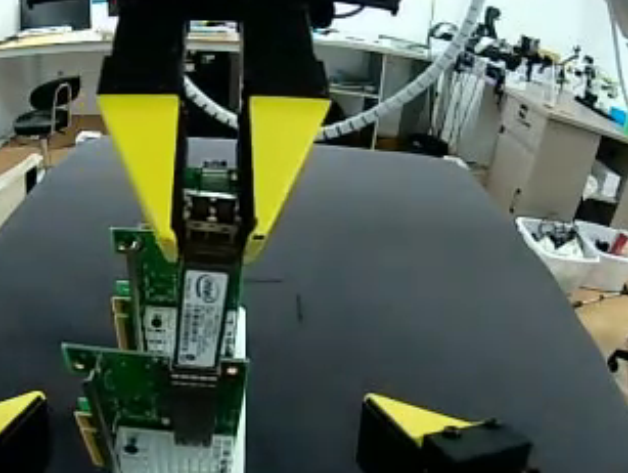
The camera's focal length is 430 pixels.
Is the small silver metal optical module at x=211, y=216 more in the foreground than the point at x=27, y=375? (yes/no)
yes
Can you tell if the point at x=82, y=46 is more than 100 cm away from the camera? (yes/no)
yes
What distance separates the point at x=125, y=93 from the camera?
roughly 10.5 cm
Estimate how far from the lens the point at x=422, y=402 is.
roughly 31.8 cm
